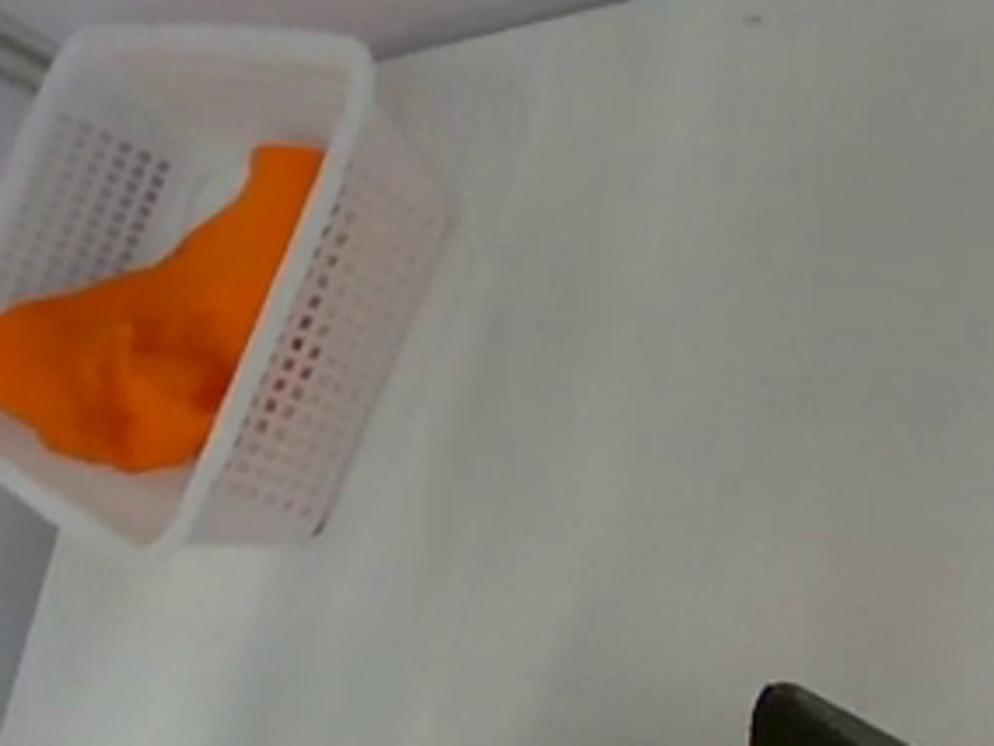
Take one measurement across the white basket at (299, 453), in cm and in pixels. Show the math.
Actual span: about 26.7 cm
Opposite edges: (90, 541), (298, 32)
Apparent span = sqrt((298 - 90)^2 + (541 - 32)^2) = 550 px
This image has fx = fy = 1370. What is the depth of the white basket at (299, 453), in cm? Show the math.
Distance = focal length * actual span / apparent span = 1370 * 26.7 / 550 = 66.5 cm
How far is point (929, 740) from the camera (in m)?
0.44
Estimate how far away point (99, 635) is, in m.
0.83
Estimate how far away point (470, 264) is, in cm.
66.9
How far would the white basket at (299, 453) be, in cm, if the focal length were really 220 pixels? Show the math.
Distance = focal length * actual span / apparent span = 220 * 26.7 / 550 = 10.7 cm
